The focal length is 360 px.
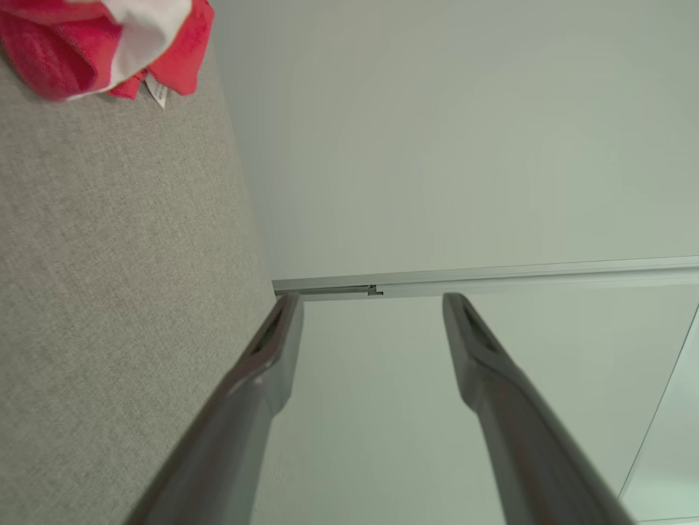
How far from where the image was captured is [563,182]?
23.25 inches

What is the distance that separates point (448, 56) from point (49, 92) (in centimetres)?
53.2

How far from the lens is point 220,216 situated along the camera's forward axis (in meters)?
0.314

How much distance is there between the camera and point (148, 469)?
204 millimetres

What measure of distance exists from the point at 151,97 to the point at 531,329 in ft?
2.456

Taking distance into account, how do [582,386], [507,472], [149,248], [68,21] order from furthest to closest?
[582,386] > [149,248] > [68,21] > [507,472]

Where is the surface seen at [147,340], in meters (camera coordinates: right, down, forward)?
(-0.113, 0.043, 0.208)

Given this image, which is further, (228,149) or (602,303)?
(602,303)

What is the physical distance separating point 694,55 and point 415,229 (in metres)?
0.510

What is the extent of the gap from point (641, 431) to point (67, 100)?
1.169 metres

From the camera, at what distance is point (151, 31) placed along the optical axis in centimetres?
14.3

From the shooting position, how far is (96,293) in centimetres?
17.6

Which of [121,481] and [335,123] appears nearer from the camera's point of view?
[121,481]

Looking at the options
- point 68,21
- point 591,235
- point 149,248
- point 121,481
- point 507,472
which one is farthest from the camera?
point 591,235

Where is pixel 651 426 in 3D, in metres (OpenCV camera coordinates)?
(0.728, 0.400, 0.805)

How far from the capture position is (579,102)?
0.534 m

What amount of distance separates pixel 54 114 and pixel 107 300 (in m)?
0.087

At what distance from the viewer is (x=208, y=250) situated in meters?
0.285

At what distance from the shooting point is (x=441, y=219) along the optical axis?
2.125 ft

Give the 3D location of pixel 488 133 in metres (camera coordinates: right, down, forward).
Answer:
(0.228, -0.213, 0.573)

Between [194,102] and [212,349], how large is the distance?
0.191 m

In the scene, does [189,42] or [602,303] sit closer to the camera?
[189,42]

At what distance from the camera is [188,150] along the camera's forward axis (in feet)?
0.883
